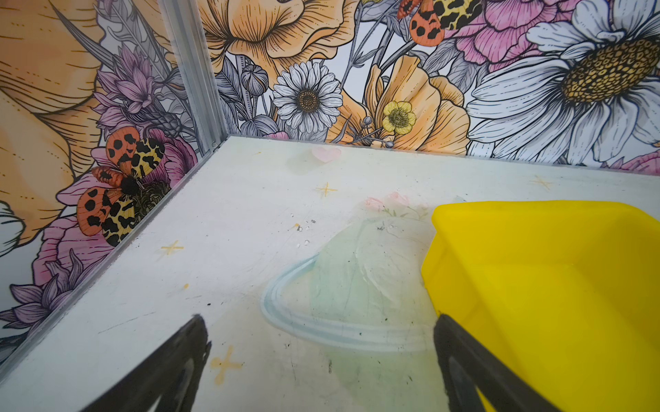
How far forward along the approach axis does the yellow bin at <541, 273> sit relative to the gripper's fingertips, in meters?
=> Something like 0.116 m.
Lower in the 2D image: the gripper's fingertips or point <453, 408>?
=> In the 2D image, point <453, 408> appears lower than the gripper's fingertips.
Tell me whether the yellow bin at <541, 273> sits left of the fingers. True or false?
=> False.
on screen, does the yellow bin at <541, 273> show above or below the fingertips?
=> In the shot, the yellow bin at <541, 273> is above the fingertips.
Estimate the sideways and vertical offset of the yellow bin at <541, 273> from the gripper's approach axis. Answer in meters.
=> Go 0.228 m right and 0.083 m down.
